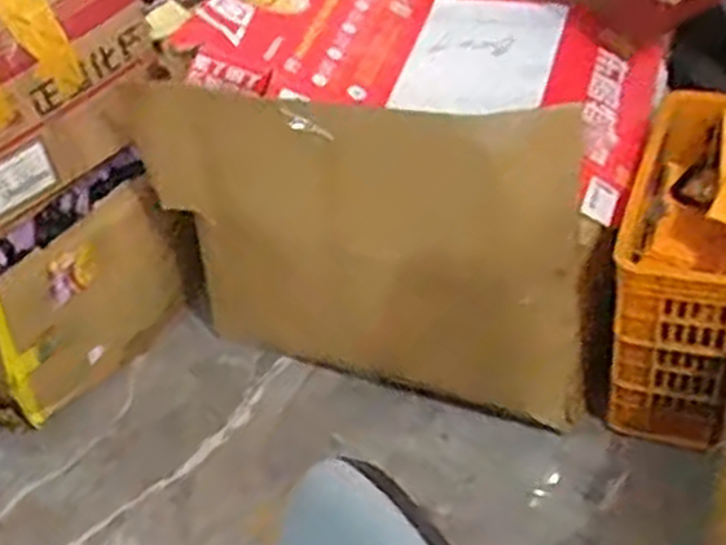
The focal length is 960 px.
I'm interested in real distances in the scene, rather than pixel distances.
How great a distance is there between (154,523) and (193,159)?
2.050 ft

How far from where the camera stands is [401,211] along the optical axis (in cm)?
149.1

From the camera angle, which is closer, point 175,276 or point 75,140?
point 75,140

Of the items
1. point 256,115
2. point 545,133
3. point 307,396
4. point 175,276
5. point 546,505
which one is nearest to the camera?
point 545,133

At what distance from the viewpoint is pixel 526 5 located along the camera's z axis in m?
1.827

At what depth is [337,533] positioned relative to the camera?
0.694 metres

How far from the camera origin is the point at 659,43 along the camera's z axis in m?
1.952

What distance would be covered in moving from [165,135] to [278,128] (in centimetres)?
26.9

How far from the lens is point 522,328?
161.8 cm

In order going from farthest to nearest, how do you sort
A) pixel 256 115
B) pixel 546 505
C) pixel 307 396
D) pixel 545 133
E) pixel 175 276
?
pixel 175 276 > pixel 307 396 > pixel 546 505 > pixel 256 115 > pixel 545 133

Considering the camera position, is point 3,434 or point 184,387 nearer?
point 3,434

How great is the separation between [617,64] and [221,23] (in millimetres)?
731

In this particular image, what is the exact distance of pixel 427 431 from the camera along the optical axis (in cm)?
174.4

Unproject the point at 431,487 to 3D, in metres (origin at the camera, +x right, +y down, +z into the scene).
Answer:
(0.121, 0.382, 1.722)

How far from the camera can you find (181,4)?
2.225 m

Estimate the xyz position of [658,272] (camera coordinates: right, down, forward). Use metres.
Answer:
(0.424, 0.000, 1.402)

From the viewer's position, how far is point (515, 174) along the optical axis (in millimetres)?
1372

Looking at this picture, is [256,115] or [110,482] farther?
[110,482]

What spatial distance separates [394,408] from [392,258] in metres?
0.334

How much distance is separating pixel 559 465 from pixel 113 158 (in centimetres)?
98.0

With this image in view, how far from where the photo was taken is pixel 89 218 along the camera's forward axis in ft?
5.778

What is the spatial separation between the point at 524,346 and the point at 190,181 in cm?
65.2

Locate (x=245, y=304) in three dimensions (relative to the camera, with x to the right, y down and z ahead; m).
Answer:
(-0.240, 0.066, 1.949)
